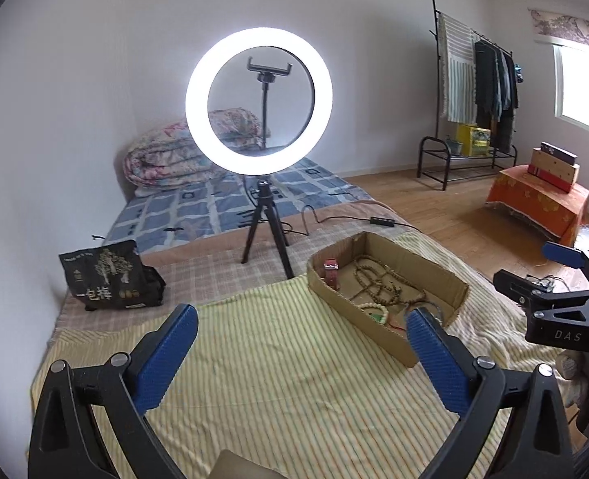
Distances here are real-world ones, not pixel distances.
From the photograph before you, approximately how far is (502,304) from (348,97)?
1.785 meters

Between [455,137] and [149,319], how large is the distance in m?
2.479

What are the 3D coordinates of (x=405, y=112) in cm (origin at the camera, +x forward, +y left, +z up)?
(185.3, -96.8, 111.0)

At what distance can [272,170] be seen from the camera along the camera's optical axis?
439 mm

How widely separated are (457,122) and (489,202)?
77.6cm

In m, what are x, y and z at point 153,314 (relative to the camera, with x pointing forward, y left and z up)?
(0.435, 0.285, -0.151)

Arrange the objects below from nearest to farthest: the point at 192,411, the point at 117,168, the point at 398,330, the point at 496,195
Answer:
the point at 192,411, the point at 398,330, the point at 117,168, the point at 496,195

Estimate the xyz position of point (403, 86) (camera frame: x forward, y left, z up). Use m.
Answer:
(1.715, -0.924, 1.305)

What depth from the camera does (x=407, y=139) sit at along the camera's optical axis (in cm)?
199.9

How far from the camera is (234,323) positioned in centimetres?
41.4

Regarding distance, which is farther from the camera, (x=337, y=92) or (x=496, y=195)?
(x=337, y=92)

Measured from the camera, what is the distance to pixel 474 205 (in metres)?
1.474

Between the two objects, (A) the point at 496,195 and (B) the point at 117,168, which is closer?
(B) the point at 117,168

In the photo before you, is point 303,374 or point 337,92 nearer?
point 303,374

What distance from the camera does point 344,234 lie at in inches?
25.11

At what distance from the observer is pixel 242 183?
109.6 centimetres

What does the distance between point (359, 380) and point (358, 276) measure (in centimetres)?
21.8

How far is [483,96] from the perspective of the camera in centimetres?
147.3

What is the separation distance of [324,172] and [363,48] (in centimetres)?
123.8

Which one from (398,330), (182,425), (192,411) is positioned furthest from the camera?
(398,330)

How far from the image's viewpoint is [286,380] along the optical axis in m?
0.318

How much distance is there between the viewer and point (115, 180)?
3.112 ft

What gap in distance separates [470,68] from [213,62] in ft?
7.567
